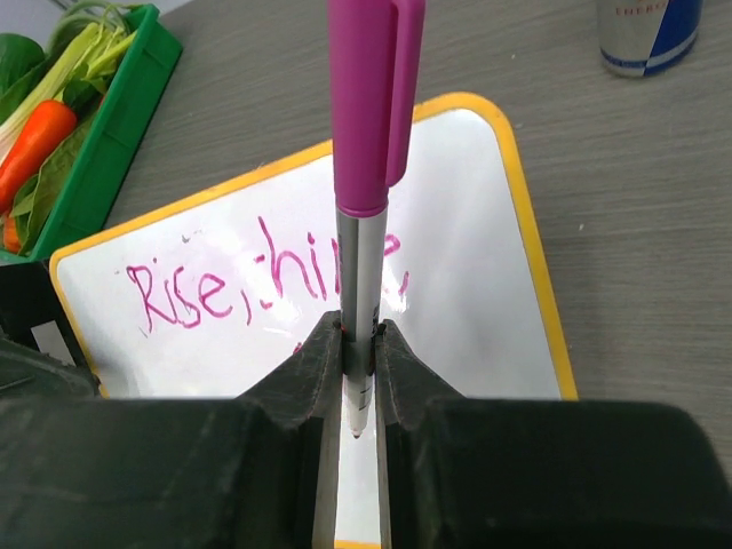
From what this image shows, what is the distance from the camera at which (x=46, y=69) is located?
569 millimetres

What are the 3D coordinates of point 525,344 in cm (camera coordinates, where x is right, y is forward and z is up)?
(6.2, 17.6, -2.8)

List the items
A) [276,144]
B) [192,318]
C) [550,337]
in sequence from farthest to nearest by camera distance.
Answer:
1. [276,144]
2. [192,318]
3. [550,337]

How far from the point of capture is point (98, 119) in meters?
0.528

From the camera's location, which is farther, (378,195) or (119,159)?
(119,159)

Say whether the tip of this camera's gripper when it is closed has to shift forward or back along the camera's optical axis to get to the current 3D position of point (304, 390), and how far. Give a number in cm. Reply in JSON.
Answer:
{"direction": "back", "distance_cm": 6.5}

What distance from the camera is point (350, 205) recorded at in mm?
87

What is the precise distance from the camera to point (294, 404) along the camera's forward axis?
76 mm

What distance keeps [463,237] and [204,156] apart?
0.407 metres

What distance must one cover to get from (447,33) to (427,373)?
36.2cm

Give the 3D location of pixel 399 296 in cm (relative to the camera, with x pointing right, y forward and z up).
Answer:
(1.4, 19.5, -1.0)

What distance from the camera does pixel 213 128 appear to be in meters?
0.510

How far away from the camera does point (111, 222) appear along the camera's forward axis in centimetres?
55.7

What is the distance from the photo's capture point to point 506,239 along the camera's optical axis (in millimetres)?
173

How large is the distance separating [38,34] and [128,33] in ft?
0.791

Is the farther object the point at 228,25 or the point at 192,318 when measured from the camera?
the point at 228,25

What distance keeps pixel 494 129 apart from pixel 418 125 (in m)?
0.030

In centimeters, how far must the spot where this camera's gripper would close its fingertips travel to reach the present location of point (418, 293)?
5.0

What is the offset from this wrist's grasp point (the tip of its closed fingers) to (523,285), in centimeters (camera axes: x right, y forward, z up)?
(6.3, 2.4, 1.4)

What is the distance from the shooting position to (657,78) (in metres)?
0.275

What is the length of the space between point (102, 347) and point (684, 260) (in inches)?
13.62

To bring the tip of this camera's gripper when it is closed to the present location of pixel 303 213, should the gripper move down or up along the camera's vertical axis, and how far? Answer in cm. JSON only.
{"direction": "up", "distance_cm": 4.6}

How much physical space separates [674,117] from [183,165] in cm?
47.0

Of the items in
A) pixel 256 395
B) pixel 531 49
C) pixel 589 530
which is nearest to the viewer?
pixel 589 530

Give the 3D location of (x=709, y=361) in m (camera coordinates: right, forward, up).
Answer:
(0.167, 0.217, -0.043)

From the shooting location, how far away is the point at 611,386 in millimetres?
234

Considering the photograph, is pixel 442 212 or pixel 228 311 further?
pixel 228 311
